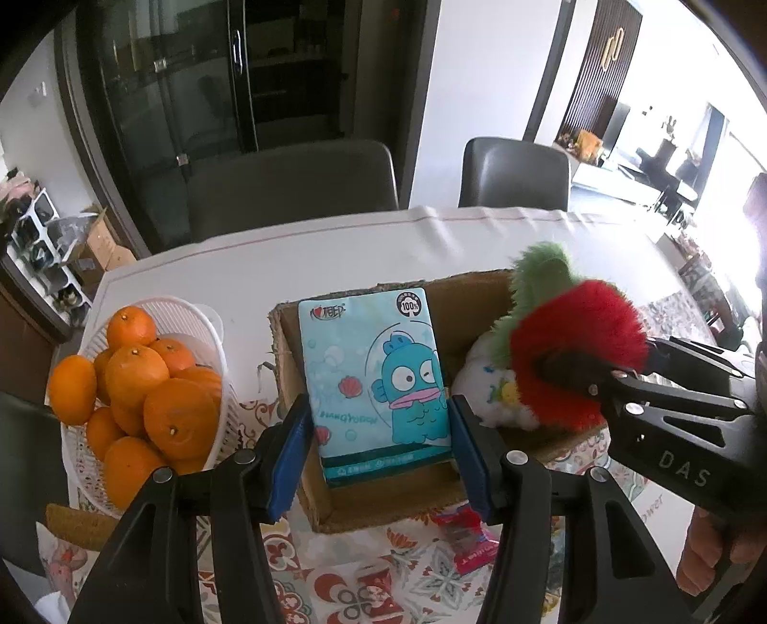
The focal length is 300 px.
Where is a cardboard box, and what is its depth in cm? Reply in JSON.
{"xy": [464, 304], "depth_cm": 24.4}
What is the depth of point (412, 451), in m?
0.101
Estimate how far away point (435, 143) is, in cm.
117.2
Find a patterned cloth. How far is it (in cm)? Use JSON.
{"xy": [395, 572], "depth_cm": 21.8}
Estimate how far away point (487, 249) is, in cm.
46.5
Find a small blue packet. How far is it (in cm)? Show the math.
Position in the image: (371, 365)
Opposite edges: (359, 295), (391, 474)
Span in pixels = sqrt((391 - 359)^2 + (474 - 295)^2) = 182 px
Actual span ≈ 6.8 cm
Distance from the camera = focal length * actual span / span in pixels = 300 * 6.8 / 182 = 11.2 cm
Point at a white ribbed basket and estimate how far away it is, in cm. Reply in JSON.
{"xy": [177, 319], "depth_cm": 28.9}
